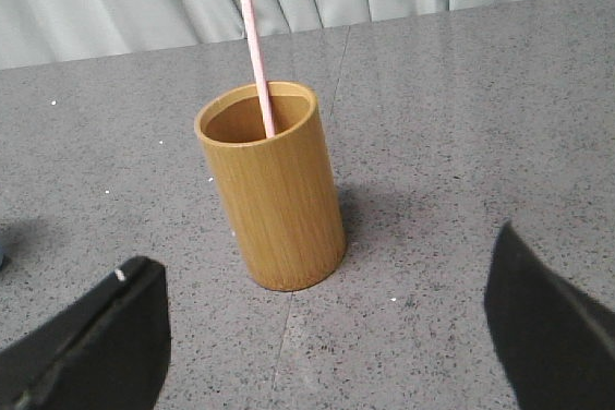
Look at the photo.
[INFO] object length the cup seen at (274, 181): 150 millimeters.
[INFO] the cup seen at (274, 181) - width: 75 millimeters.
